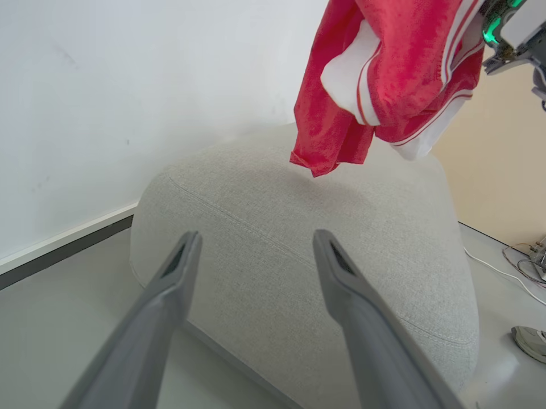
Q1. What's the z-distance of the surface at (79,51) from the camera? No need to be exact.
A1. Depth: 44 cm.

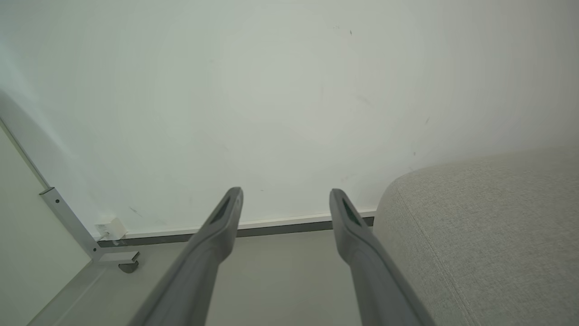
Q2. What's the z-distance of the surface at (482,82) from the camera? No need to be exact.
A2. Depth: 52 cm.

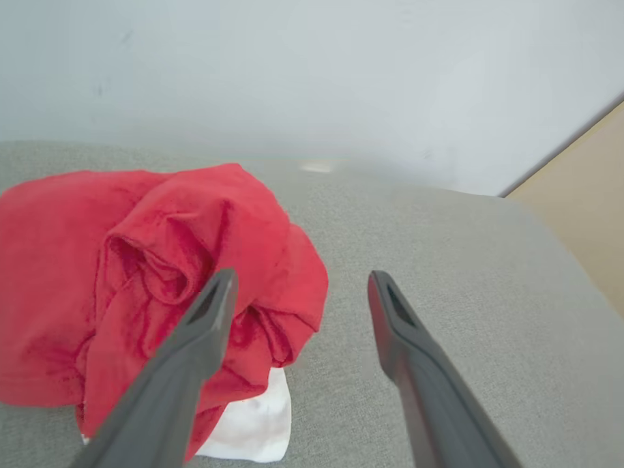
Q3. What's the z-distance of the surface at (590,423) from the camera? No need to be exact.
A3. Depth: 33 cm.

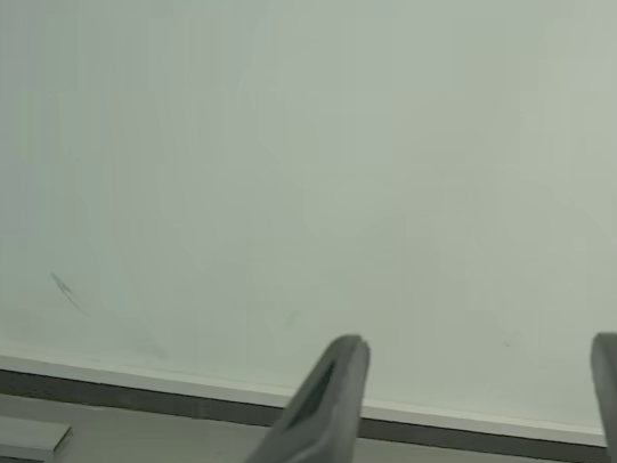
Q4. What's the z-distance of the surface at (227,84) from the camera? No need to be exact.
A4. Depth: 64 cm.

